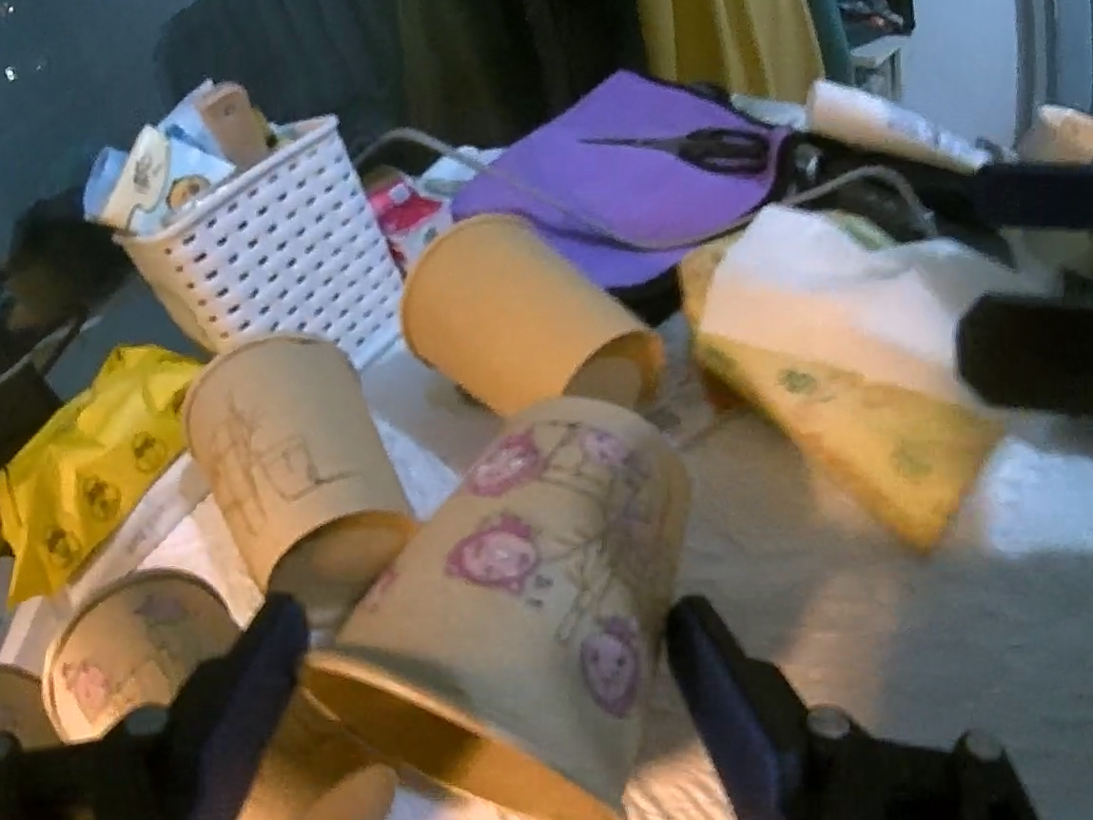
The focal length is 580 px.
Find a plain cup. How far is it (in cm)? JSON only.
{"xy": [524, 315], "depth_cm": 18.4}
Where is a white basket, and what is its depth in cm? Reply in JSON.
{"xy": [267, 248], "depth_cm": 22.4}
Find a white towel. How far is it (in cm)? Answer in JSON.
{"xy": [914, 630], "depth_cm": 12.8}
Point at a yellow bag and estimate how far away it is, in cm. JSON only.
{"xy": [88, 459], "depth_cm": 20.6}
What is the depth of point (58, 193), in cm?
24.8
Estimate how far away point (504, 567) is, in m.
0.098
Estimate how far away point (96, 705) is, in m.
0.112
